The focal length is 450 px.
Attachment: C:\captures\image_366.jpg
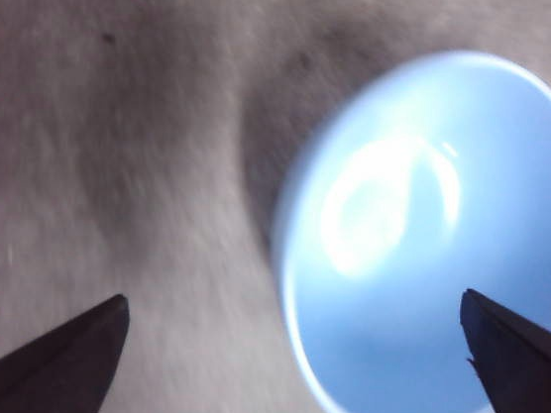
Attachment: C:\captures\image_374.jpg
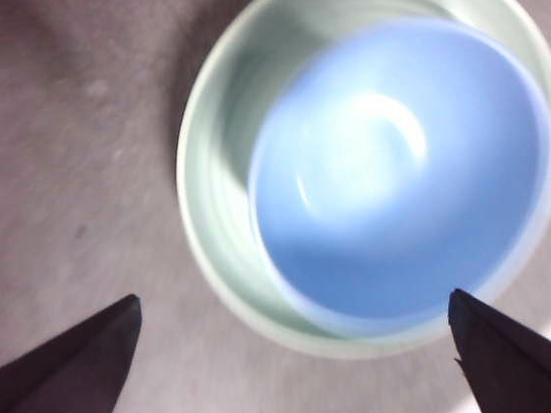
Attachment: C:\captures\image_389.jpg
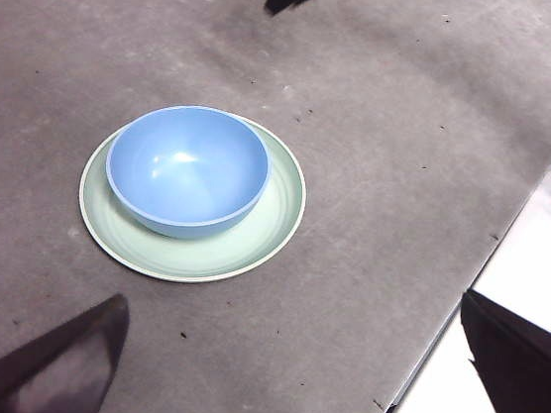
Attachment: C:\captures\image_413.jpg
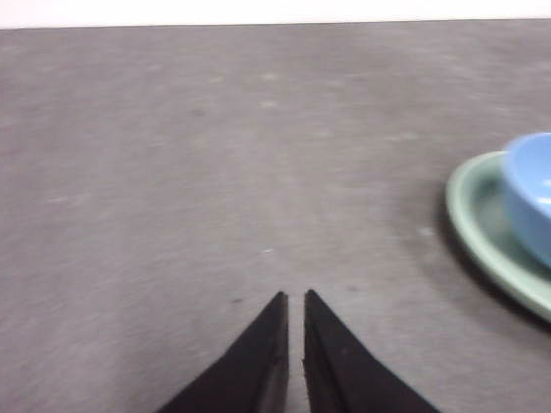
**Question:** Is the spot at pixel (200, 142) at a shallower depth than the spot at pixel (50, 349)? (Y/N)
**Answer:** N

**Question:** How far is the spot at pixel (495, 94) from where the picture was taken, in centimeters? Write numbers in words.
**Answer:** fifty-three centimetres

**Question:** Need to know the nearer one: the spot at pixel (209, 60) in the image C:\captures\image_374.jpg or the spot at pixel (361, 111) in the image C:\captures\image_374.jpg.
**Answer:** the spot at pixel (209, 60) in the image C:\captures\image_374.jpg

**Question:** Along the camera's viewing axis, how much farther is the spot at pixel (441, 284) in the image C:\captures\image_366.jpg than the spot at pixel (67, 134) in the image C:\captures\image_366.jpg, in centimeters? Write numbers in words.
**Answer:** six centimetres

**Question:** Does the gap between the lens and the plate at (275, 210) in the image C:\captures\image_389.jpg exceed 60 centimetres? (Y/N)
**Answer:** N

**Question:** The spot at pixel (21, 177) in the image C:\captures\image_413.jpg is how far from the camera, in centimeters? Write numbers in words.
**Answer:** thirty-six centimetres

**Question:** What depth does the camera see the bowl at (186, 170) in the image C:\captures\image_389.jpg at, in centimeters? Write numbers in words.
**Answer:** forty-five centimetres

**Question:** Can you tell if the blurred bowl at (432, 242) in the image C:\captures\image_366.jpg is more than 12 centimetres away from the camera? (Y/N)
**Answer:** Y

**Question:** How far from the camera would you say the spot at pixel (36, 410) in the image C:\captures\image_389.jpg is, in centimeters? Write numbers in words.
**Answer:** nine centimetres

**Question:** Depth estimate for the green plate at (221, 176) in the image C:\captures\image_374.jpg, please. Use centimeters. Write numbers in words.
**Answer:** twenty-two centimetres

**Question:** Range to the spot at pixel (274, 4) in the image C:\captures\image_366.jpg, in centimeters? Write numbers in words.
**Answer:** seventeen centimetres

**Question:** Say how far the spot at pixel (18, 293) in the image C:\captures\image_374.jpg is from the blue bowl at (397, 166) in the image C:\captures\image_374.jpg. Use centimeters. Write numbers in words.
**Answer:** twenty centimetres

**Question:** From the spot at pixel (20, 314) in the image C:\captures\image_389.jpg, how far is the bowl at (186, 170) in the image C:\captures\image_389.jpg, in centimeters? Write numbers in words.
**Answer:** eighteen centimetres

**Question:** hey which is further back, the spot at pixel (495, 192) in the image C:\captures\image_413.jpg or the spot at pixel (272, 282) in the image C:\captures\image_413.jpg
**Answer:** the spot at pixel (495, 192) in the image C:\captures\image_413.jpg

